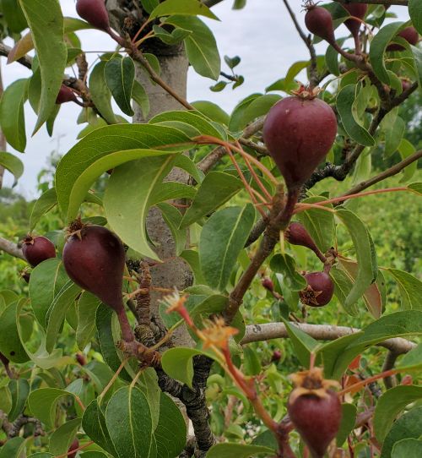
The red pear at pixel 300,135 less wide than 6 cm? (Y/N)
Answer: Y.
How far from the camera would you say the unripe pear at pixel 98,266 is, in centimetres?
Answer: 40 cm.
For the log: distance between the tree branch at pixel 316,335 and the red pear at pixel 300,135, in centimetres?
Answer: 32 cm.
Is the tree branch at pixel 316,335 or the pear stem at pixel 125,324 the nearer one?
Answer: The pear stem.
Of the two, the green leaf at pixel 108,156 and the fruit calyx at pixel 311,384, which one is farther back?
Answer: The green leaf.
